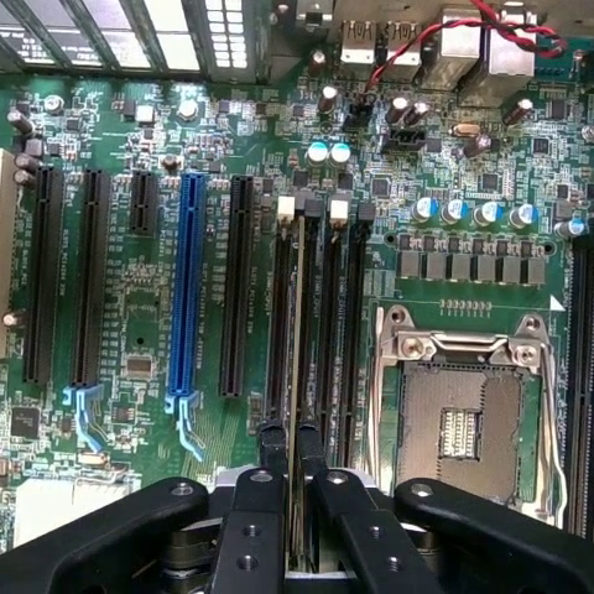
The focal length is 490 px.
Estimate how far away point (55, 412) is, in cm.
20.6
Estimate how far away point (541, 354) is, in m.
0.200
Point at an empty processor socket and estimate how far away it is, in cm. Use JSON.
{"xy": [462, 415], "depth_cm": 20.0}
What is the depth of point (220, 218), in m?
0.207
